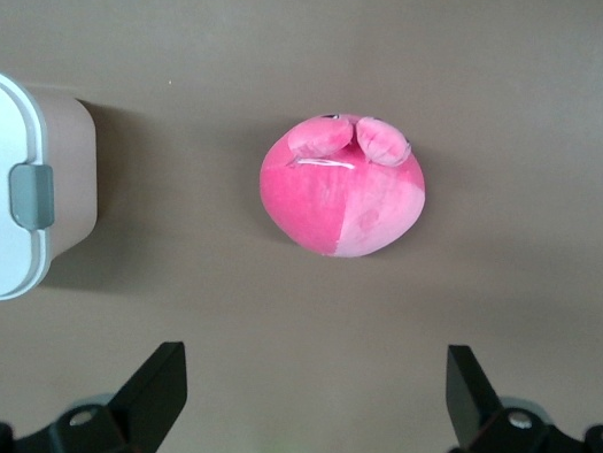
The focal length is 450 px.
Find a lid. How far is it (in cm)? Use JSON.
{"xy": [17, 191], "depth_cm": 44.5}
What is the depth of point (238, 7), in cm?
54.5
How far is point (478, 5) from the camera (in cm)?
53.8
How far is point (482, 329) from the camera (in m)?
0.615
